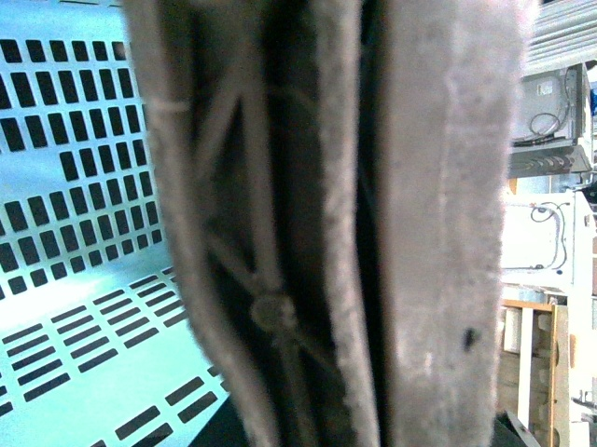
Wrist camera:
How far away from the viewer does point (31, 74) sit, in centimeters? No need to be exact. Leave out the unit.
23
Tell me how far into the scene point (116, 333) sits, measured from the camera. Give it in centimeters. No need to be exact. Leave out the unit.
26
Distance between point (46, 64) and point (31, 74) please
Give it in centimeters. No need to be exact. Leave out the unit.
1
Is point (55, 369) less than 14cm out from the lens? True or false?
False
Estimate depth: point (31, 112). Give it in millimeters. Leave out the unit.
237
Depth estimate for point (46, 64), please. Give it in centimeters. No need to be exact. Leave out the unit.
23
